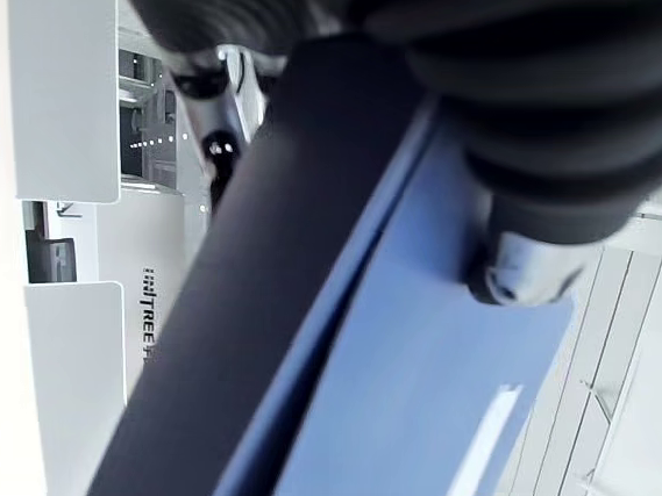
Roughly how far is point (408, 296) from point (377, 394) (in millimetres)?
23

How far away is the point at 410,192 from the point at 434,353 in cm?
4.7

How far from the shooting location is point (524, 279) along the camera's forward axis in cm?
7.1

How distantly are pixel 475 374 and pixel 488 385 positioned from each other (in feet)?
0.05

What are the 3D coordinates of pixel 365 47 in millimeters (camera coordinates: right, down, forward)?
(5, -30, 54)

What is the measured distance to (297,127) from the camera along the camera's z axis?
6.3cm

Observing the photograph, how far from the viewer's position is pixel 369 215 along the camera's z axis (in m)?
0.06

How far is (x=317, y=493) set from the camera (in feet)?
0.24

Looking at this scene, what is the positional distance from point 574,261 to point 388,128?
0.04 meters

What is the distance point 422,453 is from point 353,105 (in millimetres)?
102

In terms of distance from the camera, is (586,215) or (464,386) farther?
(464,386)

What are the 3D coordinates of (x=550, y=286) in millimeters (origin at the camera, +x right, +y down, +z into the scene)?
(45, 8, 71)

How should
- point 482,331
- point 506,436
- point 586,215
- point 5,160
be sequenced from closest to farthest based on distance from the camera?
point 586,215 < point 482,331 < point 506,436 < point 5,160

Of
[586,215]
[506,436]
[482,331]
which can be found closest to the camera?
[586,215]

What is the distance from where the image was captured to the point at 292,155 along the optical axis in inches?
2.50

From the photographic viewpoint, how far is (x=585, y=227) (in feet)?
0.18

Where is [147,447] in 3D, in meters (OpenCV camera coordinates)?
(-0.039, 0.042, 0.074)

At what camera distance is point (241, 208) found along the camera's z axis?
0.236ft

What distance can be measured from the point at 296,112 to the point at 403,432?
0.262 ft

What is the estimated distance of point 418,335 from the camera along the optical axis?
78mm

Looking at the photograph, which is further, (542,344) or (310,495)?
(542,344)

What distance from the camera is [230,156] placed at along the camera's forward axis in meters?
0.10
